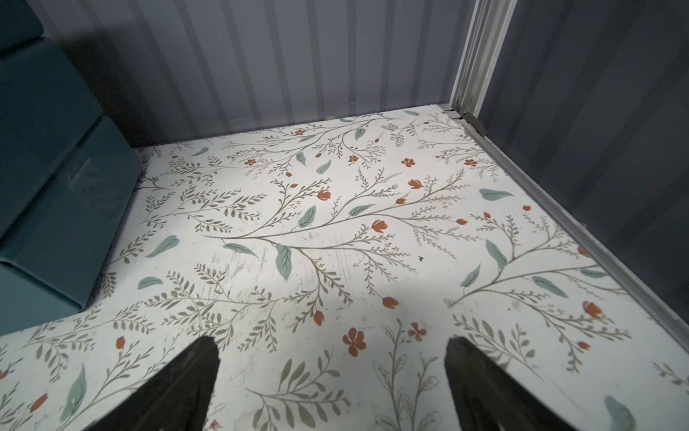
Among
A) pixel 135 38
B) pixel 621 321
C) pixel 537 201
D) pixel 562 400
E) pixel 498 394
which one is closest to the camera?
pixel 498 394

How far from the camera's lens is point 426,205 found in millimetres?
255

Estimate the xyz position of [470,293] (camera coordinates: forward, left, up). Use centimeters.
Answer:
(19.0, -10.7, -6.0)

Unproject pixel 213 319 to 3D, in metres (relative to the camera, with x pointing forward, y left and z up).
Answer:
(0.189, 0.096, -0.078)

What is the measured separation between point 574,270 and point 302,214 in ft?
0.798

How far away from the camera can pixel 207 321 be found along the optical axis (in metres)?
0.188

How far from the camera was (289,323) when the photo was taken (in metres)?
0.184

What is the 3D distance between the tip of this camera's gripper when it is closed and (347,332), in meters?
0.088

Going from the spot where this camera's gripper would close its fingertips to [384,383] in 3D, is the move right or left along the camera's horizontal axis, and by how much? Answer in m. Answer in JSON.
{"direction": "right", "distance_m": 0.031}

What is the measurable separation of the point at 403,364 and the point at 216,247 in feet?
0.623

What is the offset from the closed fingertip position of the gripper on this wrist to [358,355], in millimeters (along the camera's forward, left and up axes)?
(72, -15, -41)

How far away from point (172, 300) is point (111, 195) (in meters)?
0.148

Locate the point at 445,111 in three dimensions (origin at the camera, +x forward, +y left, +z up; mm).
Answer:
(407, -185, 158)

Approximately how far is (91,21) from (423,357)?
509mm

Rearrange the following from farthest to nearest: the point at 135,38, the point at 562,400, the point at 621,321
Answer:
the point at 135,38
the point at 621,321
the point at 562,400

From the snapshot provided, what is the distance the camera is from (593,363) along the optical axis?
155 mm

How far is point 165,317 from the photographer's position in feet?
0.634

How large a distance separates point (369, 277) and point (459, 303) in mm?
71

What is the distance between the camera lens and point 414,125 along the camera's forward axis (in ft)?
1.228

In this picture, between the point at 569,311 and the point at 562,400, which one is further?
the point at 569,311

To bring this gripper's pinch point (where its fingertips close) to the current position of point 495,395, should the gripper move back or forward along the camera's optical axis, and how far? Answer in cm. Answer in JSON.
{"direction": "back", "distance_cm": 2.4}

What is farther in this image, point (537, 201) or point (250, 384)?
point (537, 201)

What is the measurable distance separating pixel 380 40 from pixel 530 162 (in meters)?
0.257

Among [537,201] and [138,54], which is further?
[138,54]

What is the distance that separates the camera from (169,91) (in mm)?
375

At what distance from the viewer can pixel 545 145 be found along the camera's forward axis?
0.297m

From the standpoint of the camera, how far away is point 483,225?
0.235m
